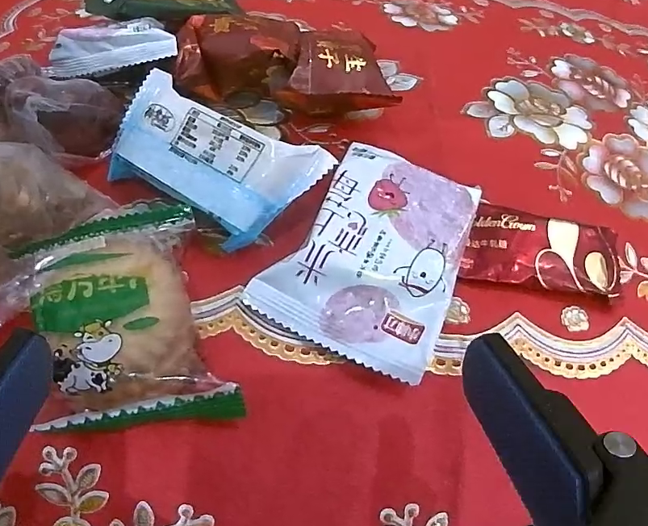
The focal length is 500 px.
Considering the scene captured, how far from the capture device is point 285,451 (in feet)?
0.455

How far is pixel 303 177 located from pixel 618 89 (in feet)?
0.731

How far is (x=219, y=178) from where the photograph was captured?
0.534 feet

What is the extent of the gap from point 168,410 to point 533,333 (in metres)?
0.124

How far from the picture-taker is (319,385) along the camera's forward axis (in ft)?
0.496

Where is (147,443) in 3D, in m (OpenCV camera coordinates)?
(-0.051, 0.055, 0.135)

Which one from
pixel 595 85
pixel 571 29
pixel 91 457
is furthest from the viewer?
pixel 571 29

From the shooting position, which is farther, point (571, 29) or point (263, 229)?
point (571, 29)

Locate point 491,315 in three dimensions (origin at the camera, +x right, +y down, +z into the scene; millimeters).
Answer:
(59, 19, 168)

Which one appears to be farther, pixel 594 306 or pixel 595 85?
pixel 595 85

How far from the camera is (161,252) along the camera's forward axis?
0.149 metres

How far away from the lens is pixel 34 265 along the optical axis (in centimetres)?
13.9

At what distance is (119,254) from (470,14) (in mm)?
265

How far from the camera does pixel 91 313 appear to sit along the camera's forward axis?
0.131 meters

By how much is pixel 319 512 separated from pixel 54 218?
127 mm

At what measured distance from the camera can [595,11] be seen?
31.2 cm

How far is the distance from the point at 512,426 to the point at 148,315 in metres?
0.099

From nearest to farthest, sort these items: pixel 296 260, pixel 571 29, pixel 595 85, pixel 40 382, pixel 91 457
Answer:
pixel 40 382 → pixel 91 457 → pixel 296 260 → pixel 595 85 → pixel 571 29

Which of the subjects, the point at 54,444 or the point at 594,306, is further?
the point at 594,306

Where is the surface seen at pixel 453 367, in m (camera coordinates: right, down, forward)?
(0.043, 0.035, 0.157)

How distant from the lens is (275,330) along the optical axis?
16.0cm

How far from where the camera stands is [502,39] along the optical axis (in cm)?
26.9

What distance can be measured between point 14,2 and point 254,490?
354 millimetres
